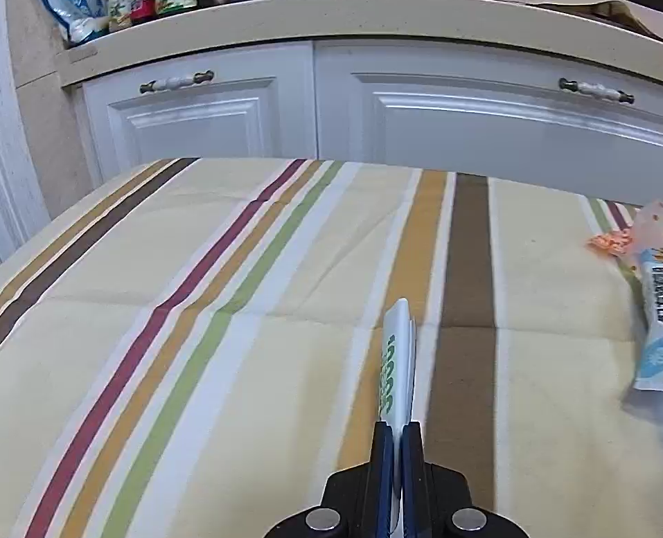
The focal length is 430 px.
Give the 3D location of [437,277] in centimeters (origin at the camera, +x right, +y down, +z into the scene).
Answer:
(6.3, 0.4, 25.0)

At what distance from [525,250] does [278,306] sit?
0.169m

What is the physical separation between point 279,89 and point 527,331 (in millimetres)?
487

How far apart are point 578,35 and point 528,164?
0.211 meters

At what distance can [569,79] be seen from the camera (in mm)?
486

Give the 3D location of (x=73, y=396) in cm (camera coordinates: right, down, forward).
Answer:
(-14.1, 6.1, 19.2)

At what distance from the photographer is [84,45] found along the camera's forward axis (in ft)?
1.719

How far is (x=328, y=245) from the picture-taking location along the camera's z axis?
28.8 centimetres

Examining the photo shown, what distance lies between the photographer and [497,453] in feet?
0.491

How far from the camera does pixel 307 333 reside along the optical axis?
0.218 metres

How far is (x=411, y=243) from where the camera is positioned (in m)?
0.285

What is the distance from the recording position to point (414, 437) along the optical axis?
0.107 metres

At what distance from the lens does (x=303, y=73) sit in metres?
0.544

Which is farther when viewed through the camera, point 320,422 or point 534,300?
point 534,300

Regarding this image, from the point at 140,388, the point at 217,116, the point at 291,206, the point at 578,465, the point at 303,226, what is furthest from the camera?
the point at 217,116

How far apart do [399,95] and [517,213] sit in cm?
31.3

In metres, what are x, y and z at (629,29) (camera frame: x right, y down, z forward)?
(0.420, -0.390, 0.458)

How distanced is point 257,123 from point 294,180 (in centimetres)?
25.2

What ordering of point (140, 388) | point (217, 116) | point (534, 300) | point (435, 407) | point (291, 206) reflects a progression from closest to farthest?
1. point (435, 407)
2. point (140, 388)
3. point (534, 300)
4. point (291, 206)
5. point (217, 116)

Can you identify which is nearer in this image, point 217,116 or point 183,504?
point 183,504

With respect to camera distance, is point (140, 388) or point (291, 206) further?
point (291, 206)

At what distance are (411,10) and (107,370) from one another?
50.7 centimetres

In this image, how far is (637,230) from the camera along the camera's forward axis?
244mm
